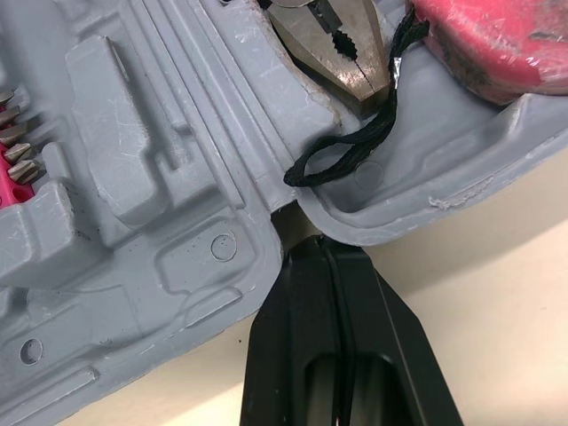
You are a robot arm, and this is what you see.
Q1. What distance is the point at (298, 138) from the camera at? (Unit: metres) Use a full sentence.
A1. In this image, the depth of the point at (298, 138) is roughly 0.085 m.

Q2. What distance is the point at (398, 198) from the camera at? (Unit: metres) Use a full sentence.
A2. In this image, the depth of the point at (398, 198) is roughly 0.078 m.

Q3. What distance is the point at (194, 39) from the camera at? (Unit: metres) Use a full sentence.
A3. In this image, the depth of the point at (194, 39) is roughly 0.099 m.

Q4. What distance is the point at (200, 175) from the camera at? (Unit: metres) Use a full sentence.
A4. In this image, the depth of the point at (200, 175) is roughly 0.100 m.

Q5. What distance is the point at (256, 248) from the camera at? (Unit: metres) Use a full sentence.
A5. In this image, the depth of the point at (256, 248) is roughly 0.088 m.

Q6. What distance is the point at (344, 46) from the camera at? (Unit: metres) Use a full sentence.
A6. In this image, the depth of the point at (344, 46) is roughly 0.092 m.

